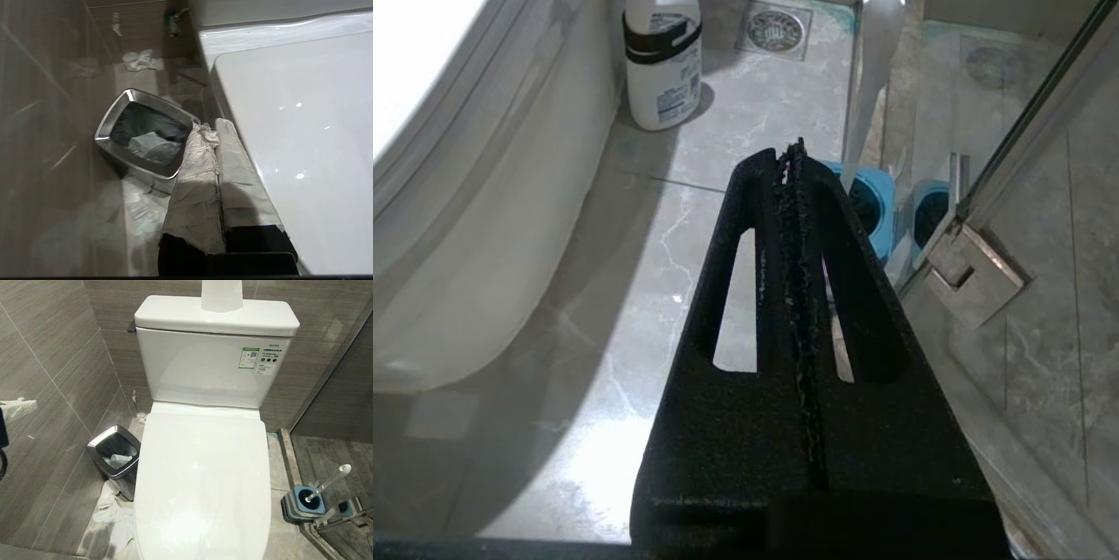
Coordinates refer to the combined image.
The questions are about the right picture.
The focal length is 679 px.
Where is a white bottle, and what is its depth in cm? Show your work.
Position in the image: (661, 42)
Endpoints: (622, 32), (701, 32)
Size in the image = 701 - 622 = 79 px
Real size ≈ 8.5 cm
Depth = focal length * real size / size in the image = 679 * 8.5 / 79 = 73.1 cm
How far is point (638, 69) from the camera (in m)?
0.740
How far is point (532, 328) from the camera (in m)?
0.708
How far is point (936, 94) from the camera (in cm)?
85.2
